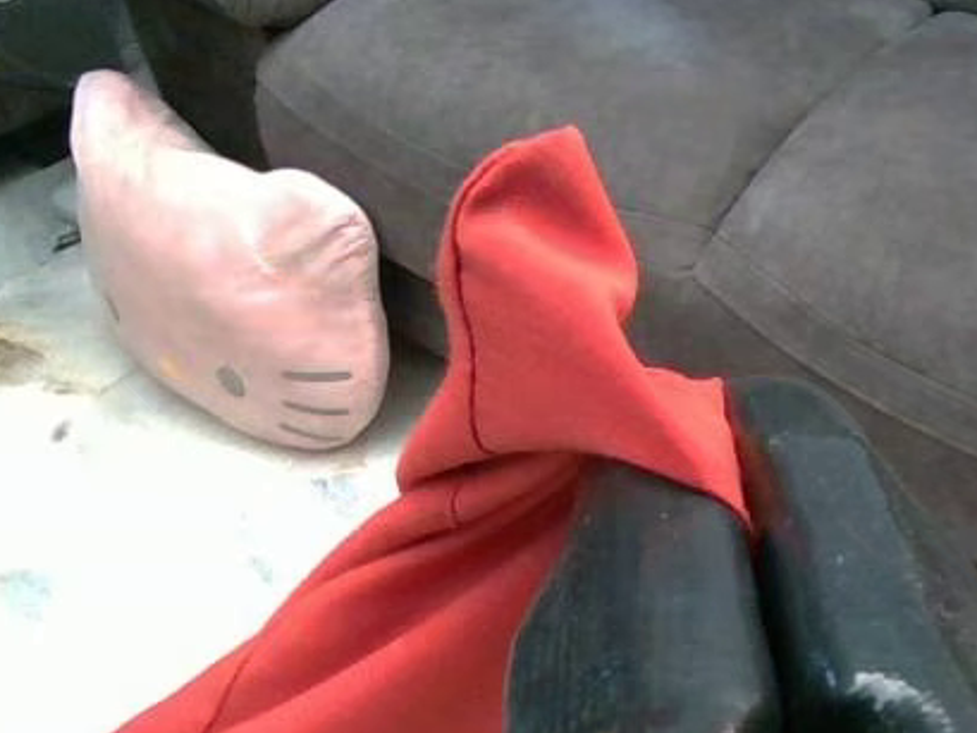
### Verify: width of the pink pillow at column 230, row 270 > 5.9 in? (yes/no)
yes

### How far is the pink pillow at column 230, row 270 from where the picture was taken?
96.9 cm

